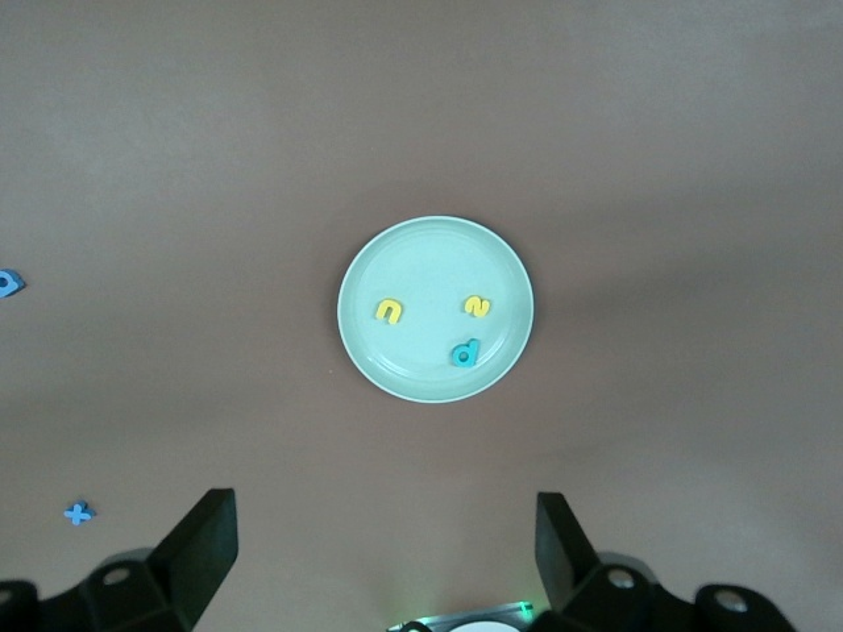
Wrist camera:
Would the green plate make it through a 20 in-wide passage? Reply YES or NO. YES
